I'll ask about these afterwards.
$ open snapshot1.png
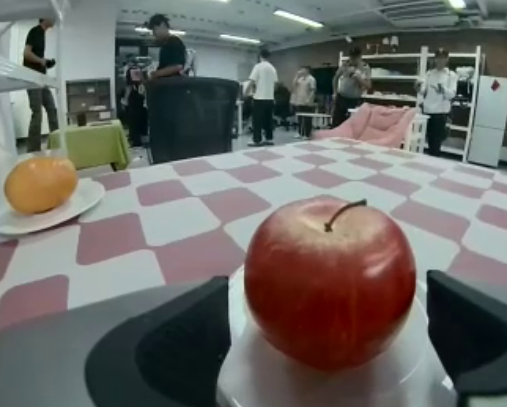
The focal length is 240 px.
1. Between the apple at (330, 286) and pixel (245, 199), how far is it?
I get 0.232m.
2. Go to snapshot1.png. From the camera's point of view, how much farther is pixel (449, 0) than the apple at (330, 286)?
The gap is 1.711m.
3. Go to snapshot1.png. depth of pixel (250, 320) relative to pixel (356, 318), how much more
0.060m farther.
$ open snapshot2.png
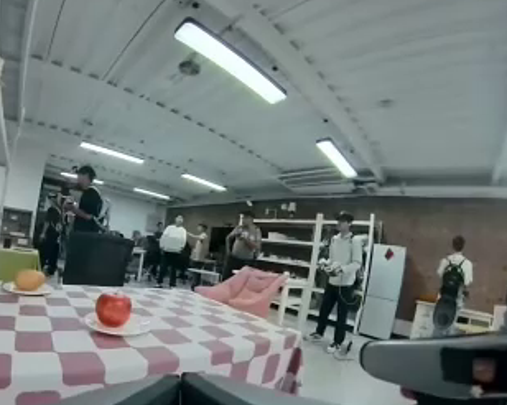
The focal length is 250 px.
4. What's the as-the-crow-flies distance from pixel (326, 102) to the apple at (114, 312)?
I get 3.031m.
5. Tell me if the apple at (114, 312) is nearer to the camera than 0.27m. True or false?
False
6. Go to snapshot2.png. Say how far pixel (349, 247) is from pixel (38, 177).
Just about 5.164m.
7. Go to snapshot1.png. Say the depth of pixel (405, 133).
1.626m, roughly.
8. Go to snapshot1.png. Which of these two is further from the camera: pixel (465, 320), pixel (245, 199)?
Pixel (245, 199) is further away.
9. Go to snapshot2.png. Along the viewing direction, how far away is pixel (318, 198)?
About 5.663m.
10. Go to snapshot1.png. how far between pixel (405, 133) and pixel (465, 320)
approx 2.068m
